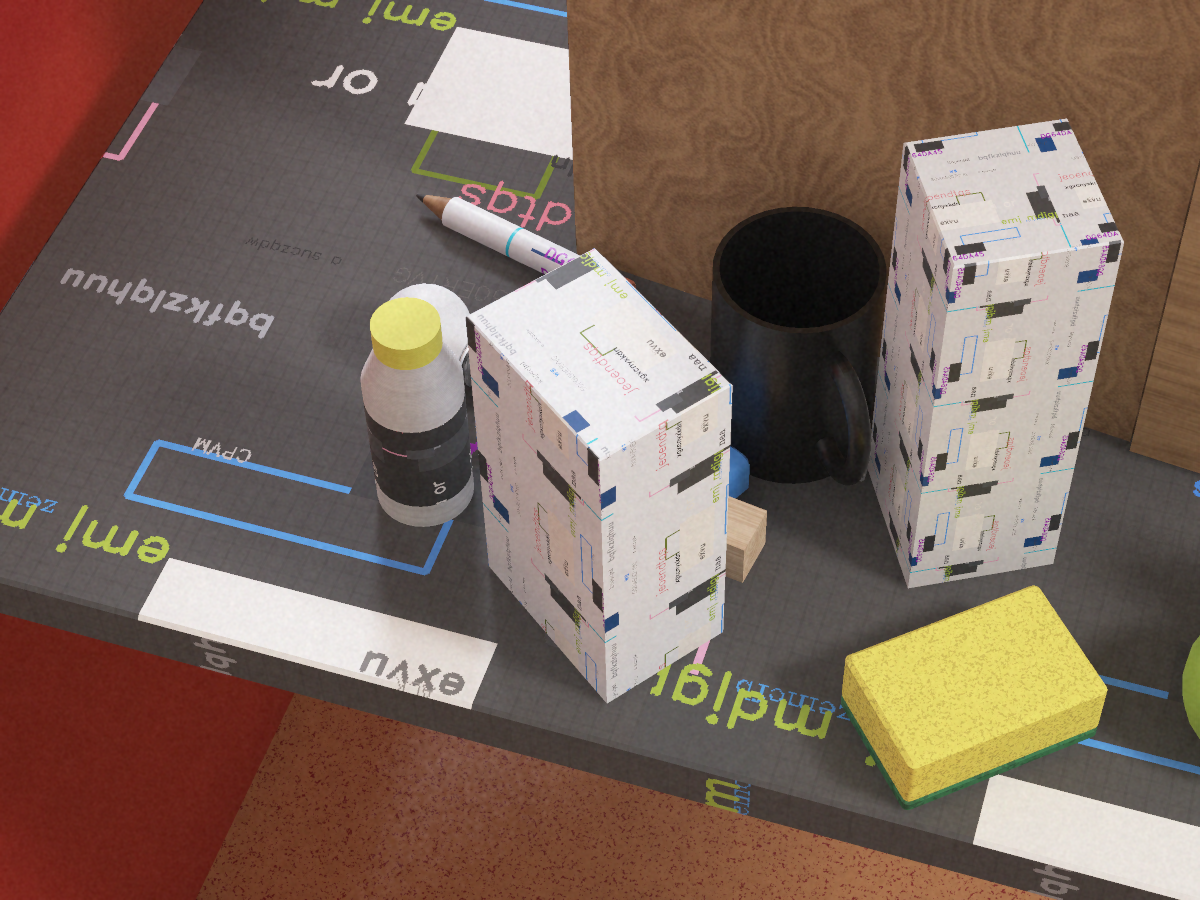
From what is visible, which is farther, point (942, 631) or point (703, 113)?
point (703, 113)

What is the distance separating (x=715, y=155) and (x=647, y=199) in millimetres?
55

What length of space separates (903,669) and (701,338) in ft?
0.762

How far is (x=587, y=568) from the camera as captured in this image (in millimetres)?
948

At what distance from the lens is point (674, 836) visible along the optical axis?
71.22 inches

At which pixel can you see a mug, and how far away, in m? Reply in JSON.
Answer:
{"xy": [799, 366], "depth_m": 1.020}

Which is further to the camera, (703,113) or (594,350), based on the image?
(703,113)

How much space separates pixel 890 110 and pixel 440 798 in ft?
3.134

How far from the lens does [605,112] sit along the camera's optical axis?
1.092 meters

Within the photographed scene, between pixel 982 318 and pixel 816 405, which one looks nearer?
pixel 982 318

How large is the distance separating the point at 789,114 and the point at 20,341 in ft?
1.290

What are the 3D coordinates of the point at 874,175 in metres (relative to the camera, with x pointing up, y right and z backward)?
(0.121, 0.121, -1.044)

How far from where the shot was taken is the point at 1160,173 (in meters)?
0.969

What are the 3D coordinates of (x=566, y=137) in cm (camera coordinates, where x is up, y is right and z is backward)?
(16.3, -1.7, -123.1)

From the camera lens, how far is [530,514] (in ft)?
3.199

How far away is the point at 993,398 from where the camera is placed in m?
0.950

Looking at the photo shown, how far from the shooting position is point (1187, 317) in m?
1.011

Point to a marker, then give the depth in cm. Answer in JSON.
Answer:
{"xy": [499, 234], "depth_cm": 116.8}

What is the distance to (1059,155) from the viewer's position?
0.921 m
